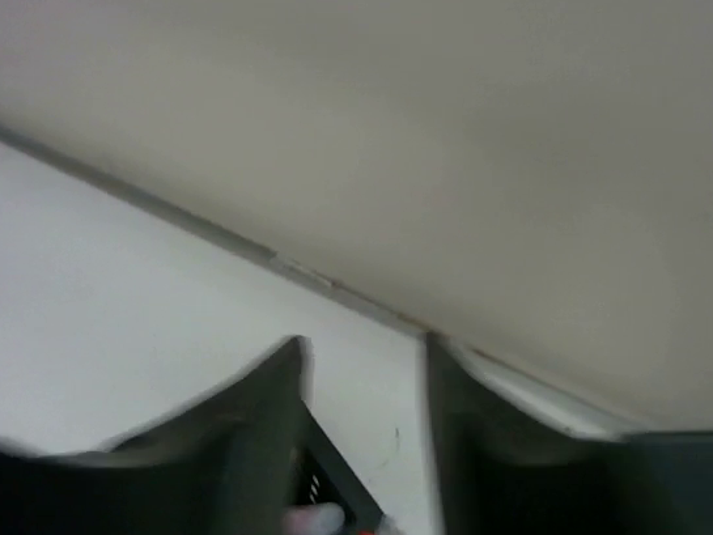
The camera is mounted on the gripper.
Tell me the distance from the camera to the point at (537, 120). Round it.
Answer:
42 centimeters.
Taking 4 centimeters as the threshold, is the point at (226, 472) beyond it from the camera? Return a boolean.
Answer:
True
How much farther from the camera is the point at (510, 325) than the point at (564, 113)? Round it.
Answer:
14 centimeters.
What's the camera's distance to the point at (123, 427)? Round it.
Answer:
44 centimeters.
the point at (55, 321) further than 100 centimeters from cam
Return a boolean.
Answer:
False
